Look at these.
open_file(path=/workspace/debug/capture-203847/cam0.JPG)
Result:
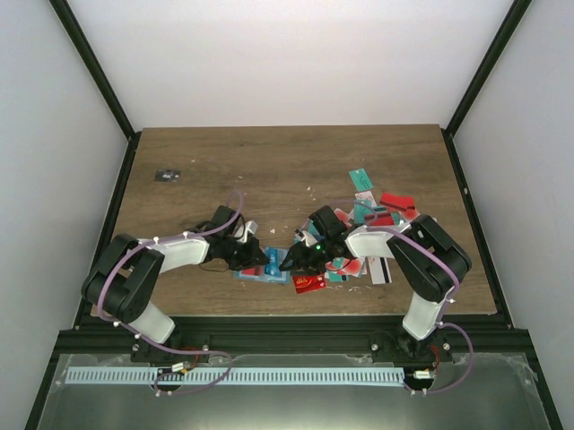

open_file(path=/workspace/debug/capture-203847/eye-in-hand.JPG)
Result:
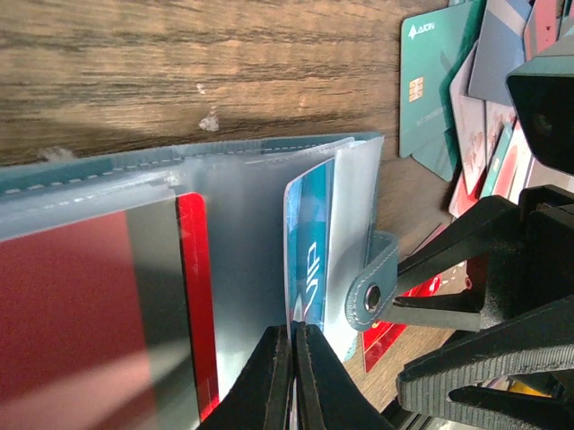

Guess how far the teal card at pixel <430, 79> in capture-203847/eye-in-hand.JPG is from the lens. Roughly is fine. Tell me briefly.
Maybe 15 centimeters.
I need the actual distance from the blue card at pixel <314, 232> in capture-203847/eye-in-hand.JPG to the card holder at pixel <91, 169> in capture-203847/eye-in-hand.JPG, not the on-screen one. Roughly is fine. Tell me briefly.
~5 centimeters
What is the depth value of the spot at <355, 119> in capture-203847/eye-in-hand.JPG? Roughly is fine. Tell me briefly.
I'd estimate 12 centimeters.
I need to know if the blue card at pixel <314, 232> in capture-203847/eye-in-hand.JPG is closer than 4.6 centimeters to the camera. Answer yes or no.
no
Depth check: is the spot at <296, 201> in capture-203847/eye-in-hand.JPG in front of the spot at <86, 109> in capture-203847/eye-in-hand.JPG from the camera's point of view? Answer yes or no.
no
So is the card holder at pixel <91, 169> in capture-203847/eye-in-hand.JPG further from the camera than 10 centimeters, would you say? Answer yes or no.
no
